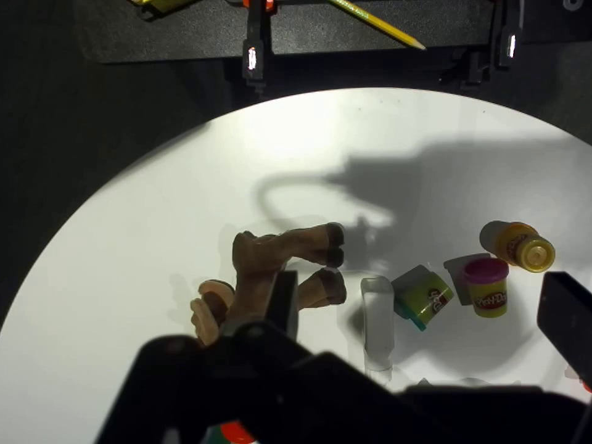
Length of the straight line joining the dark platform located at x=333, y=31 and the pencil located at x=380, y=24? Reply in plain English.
The vector from the dark platform located at x=333, y=31 to the pencil located at x=380, y=24 has a length of 0.045 m.
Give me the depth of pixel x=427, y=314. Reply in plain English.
From the look of it, pixel x=427, y=314 is 0.484 m from the camera.
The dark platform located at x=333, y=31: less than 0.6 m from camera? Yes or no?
Yes
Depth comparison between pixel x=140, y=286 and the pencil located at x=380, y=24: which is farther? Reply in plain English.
When pixel x=140, y=286 and the pencil located at x=380, y=24 are compared by camera distance, the farther is pixel x=140, y=286.
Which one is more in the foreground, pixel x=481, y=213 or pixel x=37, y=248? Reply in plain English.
Between pixel x=481, y=213 and pixel x=37, y=248, the lens is nearest to pixel x=481, y=213.
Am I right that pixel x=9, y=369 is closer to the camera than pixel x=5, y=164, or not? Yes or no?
Yes
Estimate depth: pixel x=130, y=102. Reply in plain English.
Measured from the camera, pixel x=130, y=102 is 1.254 m away.
